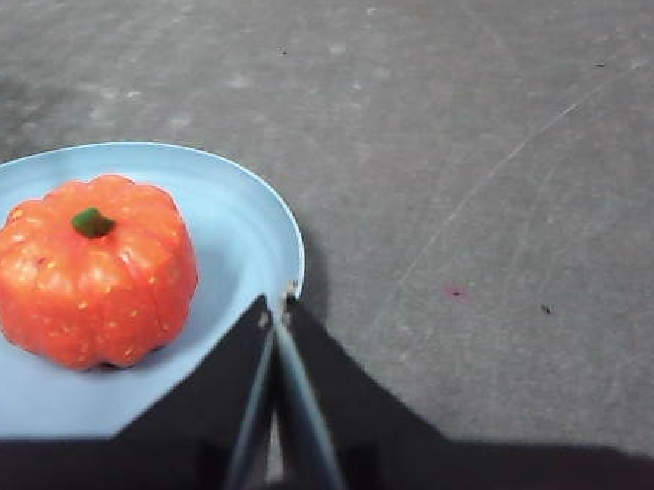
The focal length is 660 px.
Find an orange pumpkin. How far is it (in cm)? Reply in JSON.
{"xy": [93, 260], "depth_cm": 24.0}
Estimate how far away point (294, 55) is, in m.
0.50
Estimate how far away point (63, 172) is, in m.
0.36
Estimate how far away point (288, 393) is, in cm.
10.3
